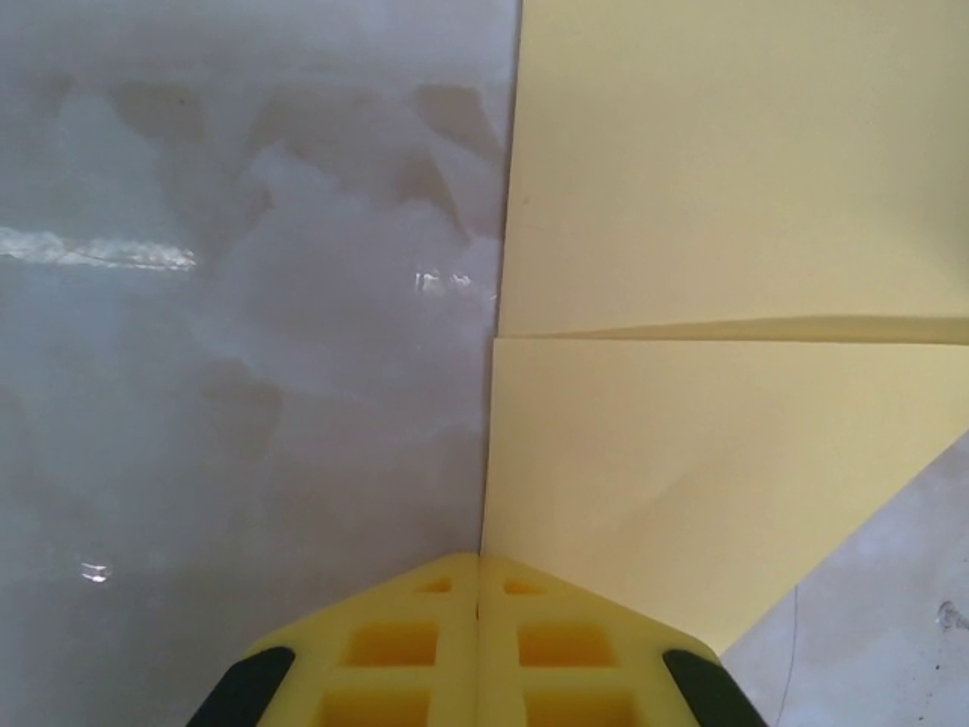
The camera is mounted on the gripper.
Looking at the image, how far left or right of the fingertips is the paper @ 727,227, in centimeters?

right by 3.9 cm

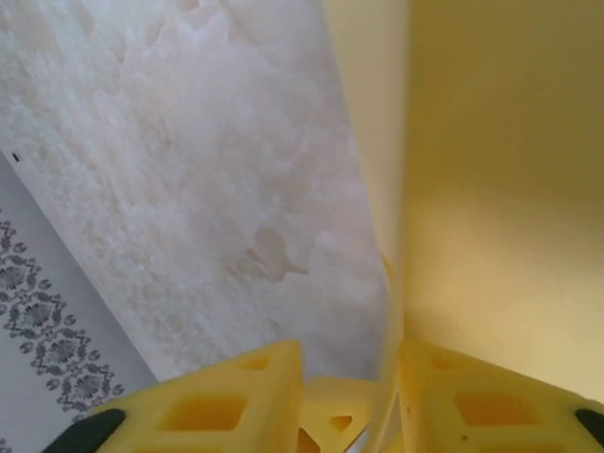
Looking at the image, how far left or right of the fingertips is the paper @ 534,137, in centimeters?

right by 3.8 cm

